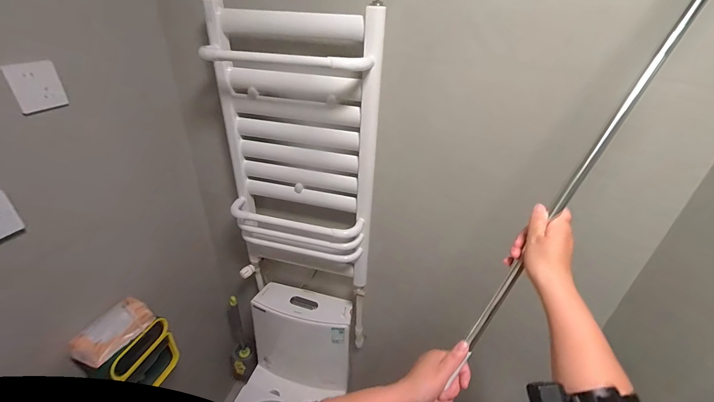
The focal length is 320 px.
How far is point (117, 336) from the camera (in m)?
0.775
